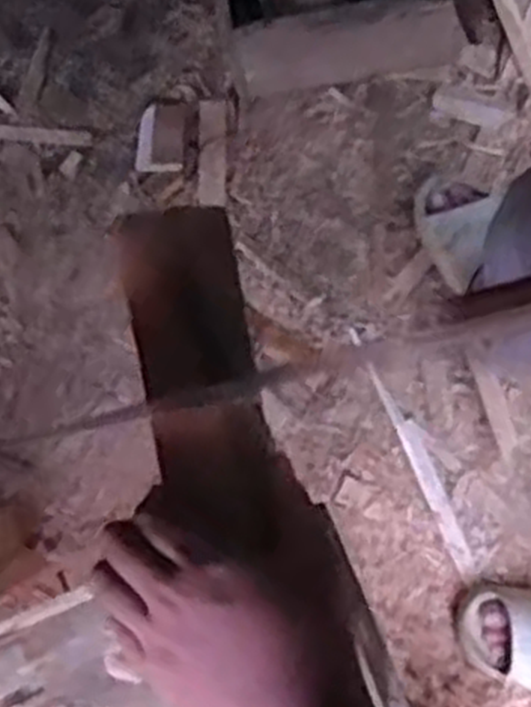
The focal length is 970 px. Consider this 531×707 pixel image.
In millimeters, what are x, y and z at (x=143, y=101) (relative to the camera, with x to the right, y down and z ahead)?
(-181, -372, 1424)

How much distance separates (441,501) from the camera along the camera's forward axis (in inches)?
51.72

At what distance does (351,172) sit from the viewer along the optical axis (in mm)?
1317

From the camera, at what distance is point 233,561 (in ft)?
1.67

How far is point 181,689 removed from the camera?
51.3 cm

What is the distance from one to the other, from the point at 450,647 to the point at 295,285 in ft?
1.63

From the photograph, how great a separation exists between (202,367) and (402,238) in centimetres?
78.2

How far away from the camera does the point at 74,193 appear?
4.602 feet

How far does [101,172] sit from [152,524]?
96.0 centimetres

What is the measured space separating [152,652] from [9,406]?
0.87m

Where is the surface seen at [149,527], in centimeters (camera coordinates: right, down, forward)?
(-5.8, 8.7, 53.2)

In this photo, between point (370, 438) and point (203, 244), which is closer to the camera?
point (203, 244)

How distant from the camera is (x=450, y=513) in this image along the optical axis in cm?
131.8

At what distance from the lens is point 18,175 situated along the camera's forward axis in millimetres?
1399

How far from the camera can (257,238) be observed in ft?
4.35

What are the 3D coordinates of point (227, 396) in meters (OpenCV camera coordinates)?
(-0.021, 0.023, 0.577)

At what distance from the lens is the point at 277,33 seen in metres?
1.18

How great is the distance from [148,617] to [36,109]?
3.369 feet

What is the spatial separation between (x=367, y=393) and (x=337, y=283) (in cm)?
15.2
